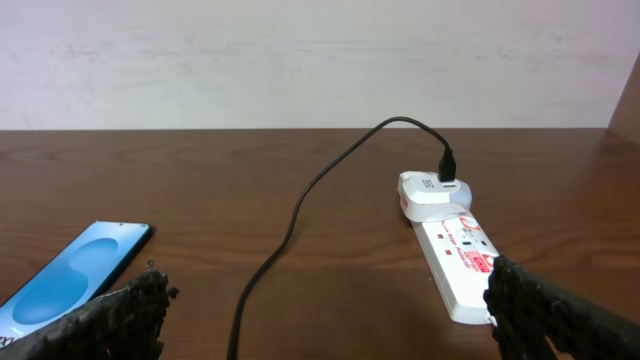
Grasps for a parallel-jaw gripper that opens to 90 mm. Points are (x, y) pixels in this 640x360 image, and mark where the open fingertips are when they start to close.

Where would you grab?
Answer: [[411, 245], [498, 245]]

